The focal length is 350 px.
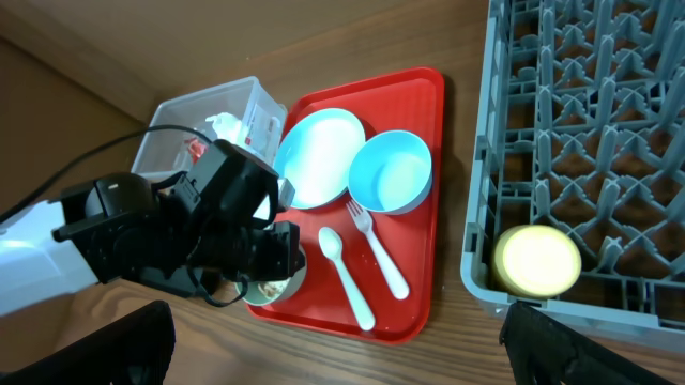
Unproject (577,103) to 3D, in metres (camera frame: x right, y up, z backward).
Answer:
(0.273, 0.102, -0.394)

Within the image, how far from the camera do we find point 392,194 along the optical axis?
49.6cm

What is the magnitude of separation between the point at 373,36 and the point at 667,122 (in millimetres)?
462

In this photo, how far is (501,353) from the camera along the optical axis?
362 millimetres

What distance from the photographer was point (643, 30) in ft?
1.31

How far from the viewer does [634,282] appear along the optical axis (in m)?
0.32

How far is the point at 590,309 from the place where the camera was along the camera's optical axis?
259mm

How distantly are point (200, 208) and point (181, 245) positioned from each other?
1.42 inches

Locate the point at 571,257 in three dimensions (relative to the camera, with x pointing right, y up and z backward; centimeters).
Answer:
(18.6, -5.2, -27.5)

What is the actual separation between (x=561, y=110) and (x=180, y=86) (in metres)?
0.95

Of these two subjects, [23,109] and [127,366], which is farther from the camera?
[23,109]

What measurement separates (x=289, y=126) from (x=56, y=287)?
1.539 feet

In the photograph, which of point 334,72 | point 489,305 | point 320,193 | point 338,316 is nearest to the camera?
point 489,305

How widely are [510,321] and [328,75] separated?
2.109ft

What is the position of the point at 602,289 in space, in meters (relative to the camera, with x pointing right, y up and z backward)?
(0.255, -0.094, -0.333)

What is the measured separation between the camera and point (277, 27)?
73.8 cm

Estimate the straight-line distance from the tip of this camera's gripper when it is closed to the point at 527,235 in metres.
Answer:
0.26

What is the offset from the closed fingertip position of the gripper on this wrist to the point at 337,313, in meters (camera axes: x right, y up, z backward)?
(-0.001, -0.131, -0.376)

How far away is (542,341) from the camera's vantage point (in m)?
0.08

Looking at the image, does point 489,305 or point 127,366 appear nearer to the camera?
point 127,366

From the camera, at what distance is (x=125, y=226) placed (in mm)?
261

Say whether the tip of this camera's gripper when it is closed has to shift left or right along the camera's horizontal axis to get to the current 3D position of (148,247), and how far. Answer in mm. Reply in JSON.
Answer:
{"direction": "left", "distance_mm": 152}

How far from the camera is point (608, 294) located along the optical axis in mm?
329

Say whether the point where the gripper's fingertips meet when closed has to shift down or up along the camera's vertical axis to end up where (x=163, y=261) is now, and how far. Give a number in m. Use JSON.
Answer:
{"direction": "down", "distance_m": 0.023}

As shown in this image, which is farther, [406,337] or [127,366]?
[406,337]

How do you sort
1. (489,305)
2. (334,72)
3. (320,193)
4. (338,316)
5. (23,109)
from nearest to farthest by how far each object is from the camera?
(489,305) → (338,316) → (320,193) → (334,72) → (23,109)

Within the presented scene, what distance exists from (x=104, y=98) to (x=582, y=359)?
1139 mm
